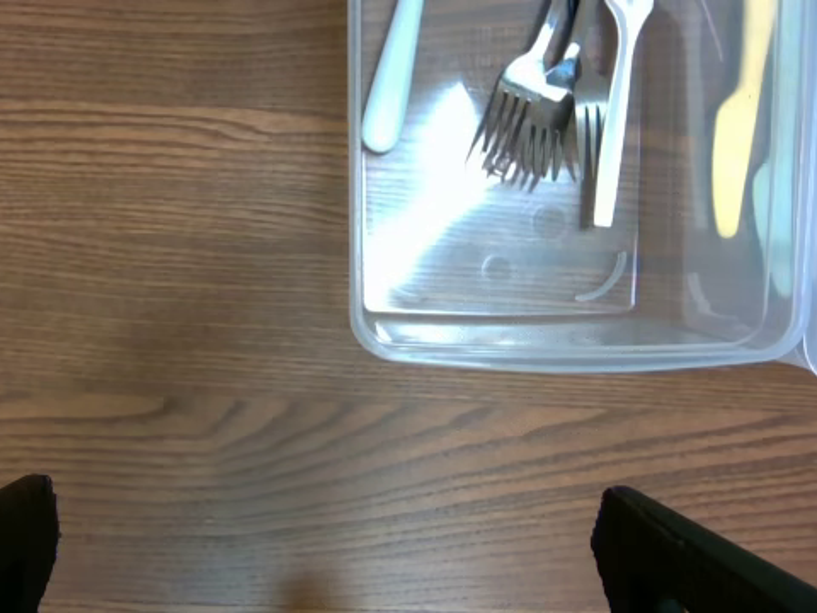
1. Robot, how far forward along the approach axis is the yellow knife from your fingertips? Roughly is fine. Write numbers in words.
Two hundred fifty-six millimetres.
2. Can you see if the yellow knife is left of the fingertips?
No.
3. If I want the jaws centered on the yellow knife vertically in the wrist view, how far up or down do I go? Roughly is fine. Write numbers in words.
Up by thirty-three millimetres.
